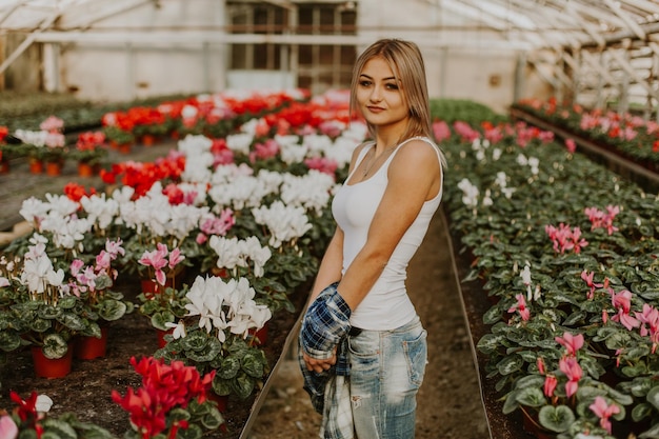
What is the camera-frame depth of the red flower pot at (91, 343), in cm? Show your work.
Edge pixels: (101, 328), (101, 357)
Real size across the view ≈ 10.9 cm
Size in the image = 357 - 328 = 29 px
Focal length ≈ 710 px
Distance from the camera = focal length · real size / size in the image = 710 · 10.9 / 29 = 266.9 cm
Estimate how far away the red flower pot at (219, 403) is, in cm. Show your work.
Edge pixels: (208, 396), (227, 404)
Real size across the view ≈ 6.6 cm
Size in the image = √((227 - 208)² + (404 - 396)²) = 21 px
Distance from the camera = focal length · real size / size in the image = 710 · 6.6 / 21 = 223.1 cm
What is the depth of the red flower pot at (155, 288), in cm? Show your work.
Edge pixels: (141, 288), (172, 287)
Real size across the view ≈ 14.7 cm
Size in the image = √((172 - 141)² + (288 - 287)²) = 31 px
Distance from the camera = focal length · real size / size in the image = 710 · 14.7 / 31 = 336.7 cm
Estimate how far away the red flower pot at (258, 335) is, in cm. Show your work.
Edge pixels: (263, 325), (263, 345)
Real size across the view ≈ 7.6 cm
Size in the image = 345 - 325 = 20 px
Distance from the camera = focal length · real size / size in the image = 710 · 7.6 / 20 = 269.8 cm
